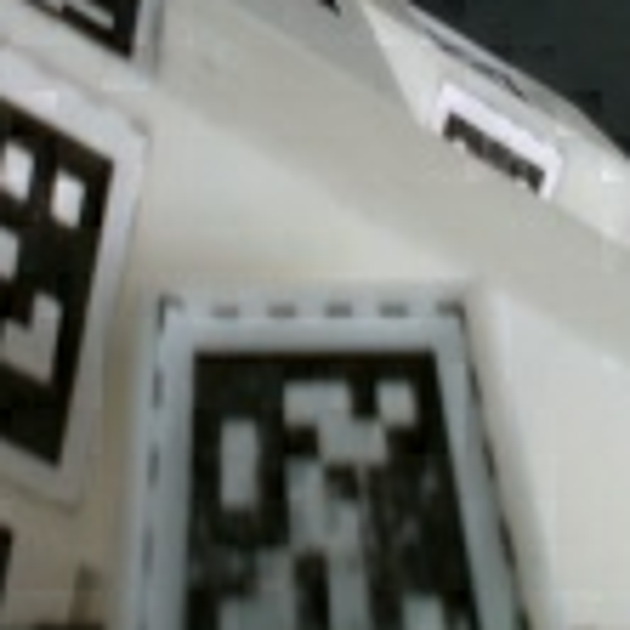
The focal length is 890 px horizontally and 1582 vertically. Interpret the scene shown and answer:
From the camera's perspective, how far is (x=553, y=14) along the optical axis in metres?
0.193

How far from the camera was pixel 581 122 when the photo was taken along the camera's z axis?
184mm

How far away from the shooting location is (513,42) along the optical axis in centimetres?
19.4

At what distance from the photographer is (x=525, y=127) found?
0.536 feet

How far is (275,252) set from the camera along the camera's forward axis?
0.091 metres

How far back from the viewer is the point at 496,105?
0.162 metres

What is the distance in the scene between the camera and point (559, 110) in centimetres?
18.5

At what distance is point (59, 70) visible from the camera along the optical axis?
9.0 cm

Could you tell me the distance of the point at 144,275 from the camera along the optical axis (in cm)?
9.6
